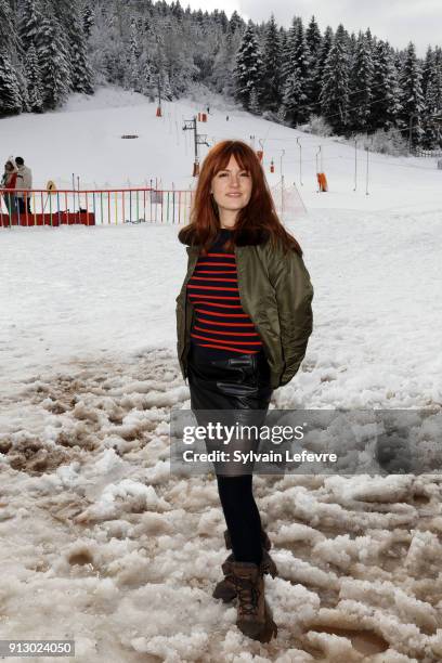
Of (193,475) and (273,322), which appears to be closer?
(273,322)

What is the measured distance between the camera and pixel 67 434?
3746 mm

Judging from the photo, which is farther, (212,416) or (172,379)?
(172,379)

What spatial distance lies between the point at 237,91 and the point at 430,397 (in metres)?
72.7

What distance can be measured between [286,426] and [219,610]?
5.90 feet

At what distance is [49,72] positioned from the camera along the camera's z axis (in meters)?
50.1

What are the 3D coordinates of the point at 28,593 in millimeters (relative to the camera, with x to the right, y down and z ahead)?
(-831, 1131, 2311)

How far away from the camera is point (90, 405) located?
13.8 ft

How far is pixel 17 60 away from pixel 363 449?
15.1 m

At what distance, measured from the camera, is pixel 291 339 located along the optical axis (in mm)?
2137

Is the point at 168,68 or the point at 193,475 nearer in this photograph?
the point at 193,475

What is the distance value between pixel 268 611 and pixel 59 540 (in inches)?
44.3

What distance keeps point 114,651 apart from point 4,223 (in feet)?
51.5

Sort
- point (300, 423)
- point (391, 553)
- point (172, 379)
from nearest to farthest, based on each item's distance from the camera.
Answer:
point (391, 553), point (300, 423), point (172, 379)

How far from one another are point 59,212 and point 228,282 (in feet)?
49.0

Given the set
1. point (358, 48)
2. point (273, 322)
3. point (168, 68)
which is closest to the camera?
point (273, 322)

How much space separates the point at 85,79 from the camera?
199 ft

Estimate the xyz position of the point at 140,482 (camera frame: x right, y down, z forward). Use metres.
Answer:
(-0.48, 0.90, 3.17)

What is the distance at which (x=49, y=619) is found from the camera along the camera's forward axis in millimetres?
2174

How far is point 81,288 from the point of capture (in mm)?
8328

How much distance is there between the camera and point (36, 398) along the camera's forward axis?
432 centimetres

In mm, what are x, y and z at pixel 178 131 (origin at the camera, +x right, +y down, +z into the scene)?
(-3724, -17396, 46531)

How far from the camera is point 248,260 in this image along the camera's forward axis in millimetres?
2074
